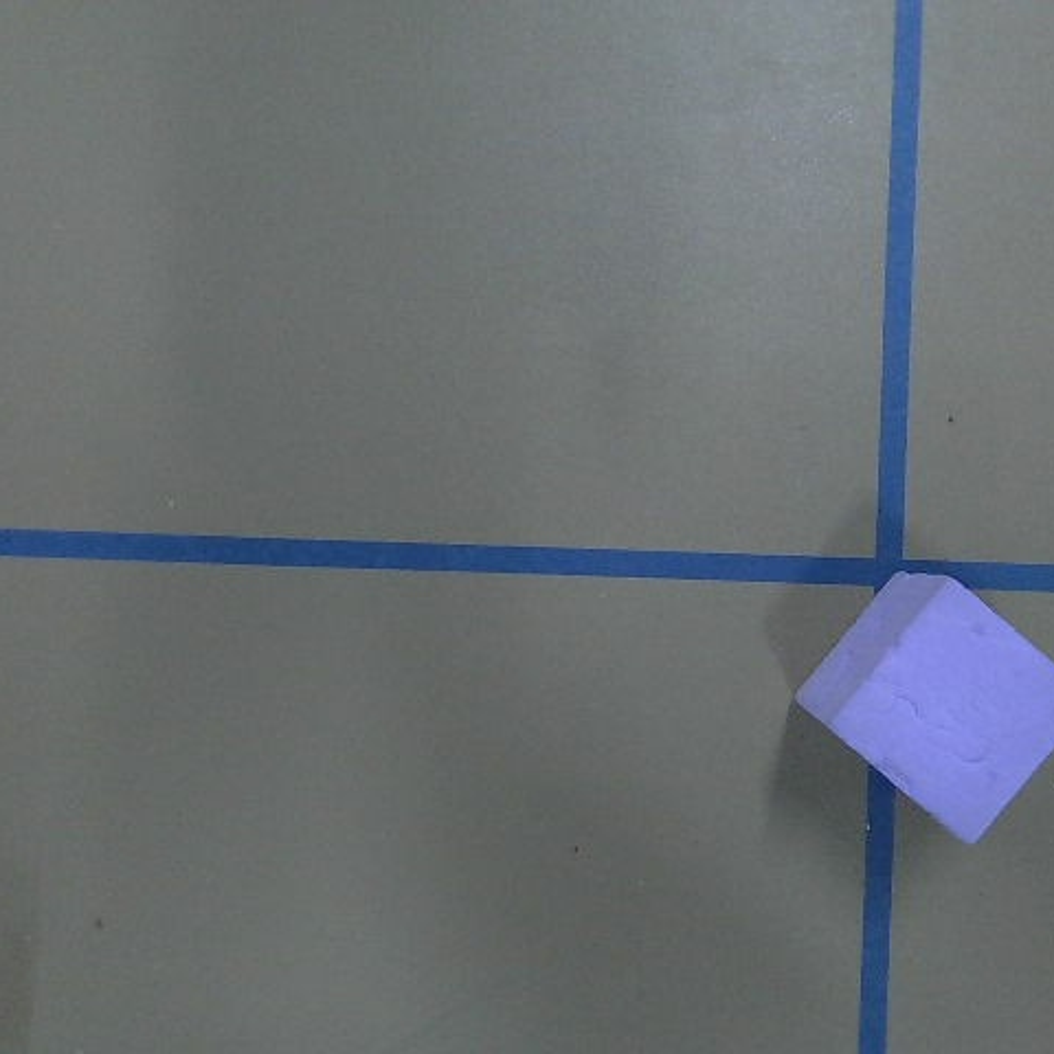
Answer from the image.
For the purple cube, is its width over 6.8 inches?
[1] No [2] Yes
[1]
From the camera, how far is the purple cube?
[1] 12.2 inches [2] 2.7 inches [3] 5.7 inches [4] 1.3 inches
[1]
